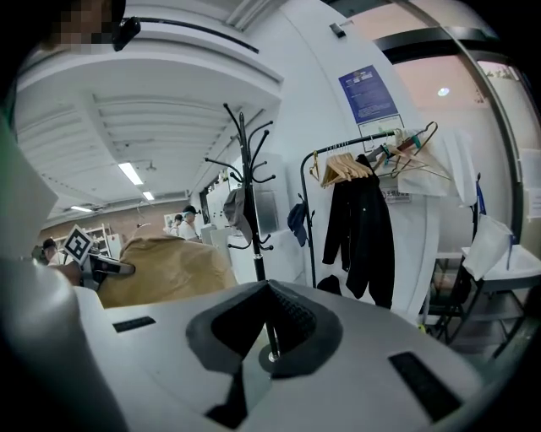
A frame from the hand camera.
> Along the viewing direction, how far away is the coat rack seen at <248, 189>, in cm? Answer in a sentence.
The coat rack seen at <248, 189> lies at roughly 59.4 cm from the camera.
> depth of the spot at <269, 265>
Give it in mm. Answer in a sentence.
Looking through the camera, the spot at <269, 265> is about 912 mm away.
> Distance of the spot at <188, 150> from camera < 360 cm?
yes
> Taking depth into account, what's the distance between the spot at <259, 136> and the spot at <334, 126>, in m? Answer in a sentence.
The distance from the spot at <259, 136> to the spot at <334, 126> is 0.924 m.
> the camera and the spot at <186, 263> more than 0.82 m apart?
no
